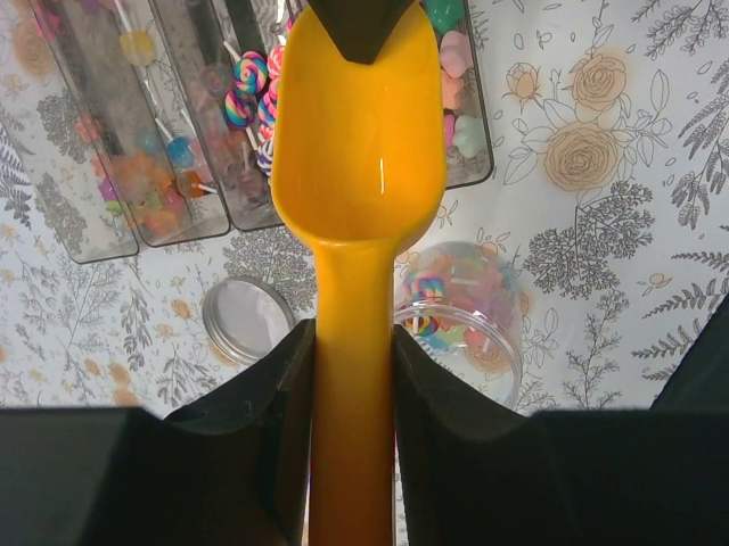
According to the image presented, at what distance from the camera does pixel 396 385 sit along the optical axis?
3.94 inches

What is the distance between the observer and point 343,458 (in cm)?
11.8

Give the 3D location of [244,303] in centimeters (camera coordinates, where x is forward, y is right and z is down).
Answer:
(38.8, -9.6, 2.2)

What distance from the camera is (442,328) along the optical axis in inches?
11.45

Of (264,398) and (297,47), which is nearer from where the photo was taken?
(264,398)

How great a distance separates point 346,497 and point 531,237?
224 mm

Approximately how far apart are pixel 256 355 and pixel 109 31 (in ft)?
0.919

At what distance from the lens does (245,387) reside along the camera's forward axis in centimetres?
8.9

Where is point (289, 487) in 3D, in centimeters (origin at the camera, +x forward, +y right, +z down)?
(8.4, -1.2, 4.0)

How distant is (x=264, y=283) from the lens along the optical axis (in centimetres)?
37.2

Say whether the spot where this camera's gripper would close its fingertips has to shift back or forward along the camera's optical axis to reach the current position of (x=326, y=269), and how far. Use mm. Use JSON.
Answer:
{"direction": "back", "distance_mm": 26}

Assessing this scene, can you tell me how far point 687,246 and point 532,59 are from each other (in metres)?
0.143

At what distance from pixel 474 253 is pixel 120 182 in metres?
0.292

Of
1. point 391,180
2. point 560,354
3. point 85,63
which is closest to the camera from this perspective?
point 391,180

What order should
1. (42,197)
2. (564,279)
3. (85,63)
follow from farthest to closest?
(42,197) > (85,63) > (564,279)

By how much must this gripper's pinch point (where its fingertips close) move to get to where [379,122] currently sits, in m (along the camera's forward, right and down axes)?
(0.020, 0.011, -0.077)

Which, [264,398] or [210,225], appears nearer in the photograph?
[264,398]

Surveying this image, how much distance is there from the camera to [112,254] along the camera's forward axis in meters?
0.414

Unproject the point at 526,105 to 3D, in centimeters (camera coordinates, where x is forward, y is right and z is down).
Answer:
(25.8, 10.0, -10.0)

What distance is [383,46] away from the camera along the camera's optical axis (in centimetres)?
16.7

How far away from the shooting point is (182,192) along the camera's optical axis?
1.153 feet

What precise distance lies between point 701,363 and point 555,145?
17.3cm

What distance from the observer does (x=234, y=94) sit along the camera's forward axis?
0.954 feet

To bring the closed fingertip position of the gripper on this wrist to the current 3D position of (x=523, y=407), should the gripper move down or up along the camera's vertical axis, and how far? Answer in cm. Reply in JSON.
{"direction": "down", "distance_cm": 8.3}

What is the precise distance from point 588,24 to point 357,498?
0.256m

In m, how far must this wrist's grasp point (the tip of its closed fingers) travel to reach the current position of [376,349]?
0.029
